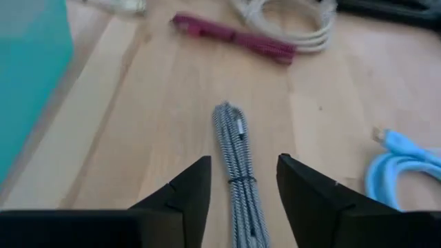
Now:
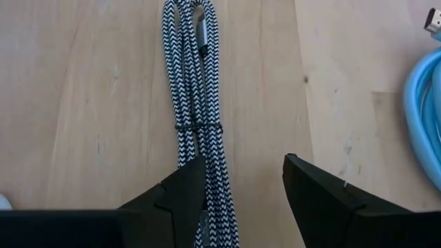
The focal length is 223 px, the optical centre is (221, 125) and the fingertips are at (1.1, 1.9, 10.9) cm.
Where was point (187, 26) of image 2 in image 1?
[230, 120]
